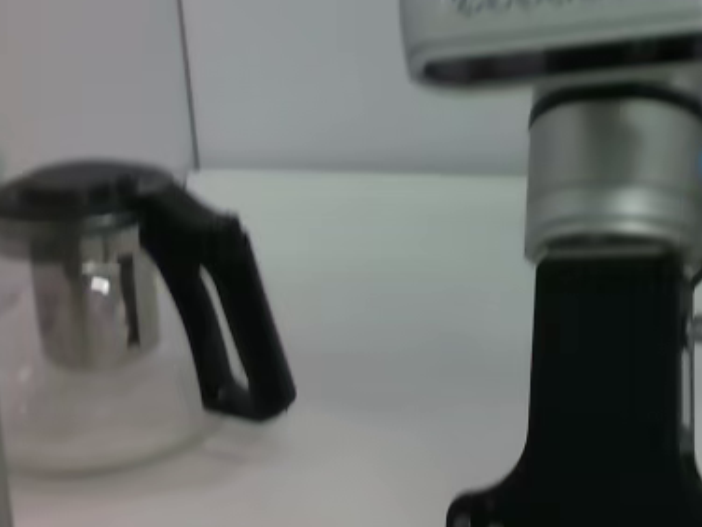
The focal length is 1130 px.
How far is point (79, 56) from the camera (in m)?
0.741
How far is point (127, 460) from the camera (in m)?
0.484
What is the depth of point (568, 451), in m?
0.297
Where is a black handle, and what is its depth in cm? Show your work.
Location: (189, 238)
Edge pixels: (172, 183), (264, 420)
Size in the image = sqrt((264 - 172)^2 + (420 - 183)^2) = 254 px
True size ≈ 10.6 cm
Depth = focal length * true size / size in the image = 1130 * 10.6 / 254 = 47.2 cm
